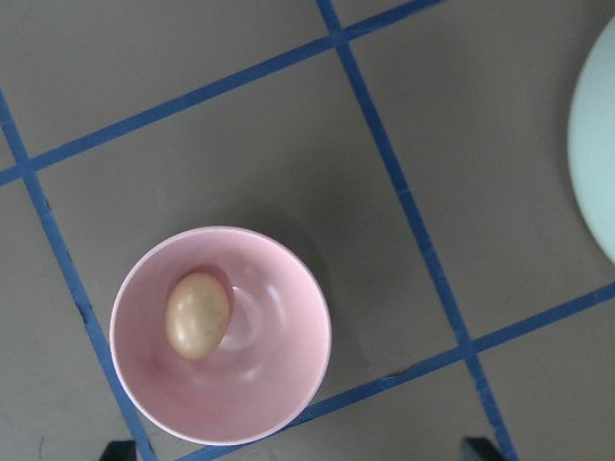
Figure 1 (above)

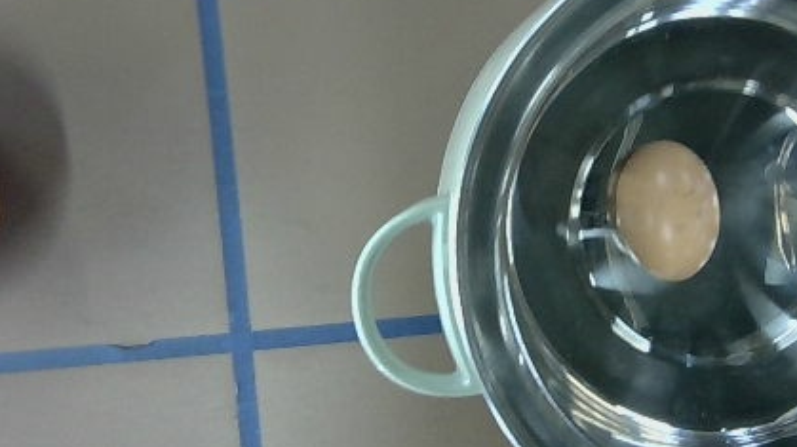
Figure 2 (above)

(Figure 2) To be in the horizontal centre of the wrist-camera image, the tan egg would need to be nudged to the left.
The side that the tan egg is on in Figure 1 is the left.
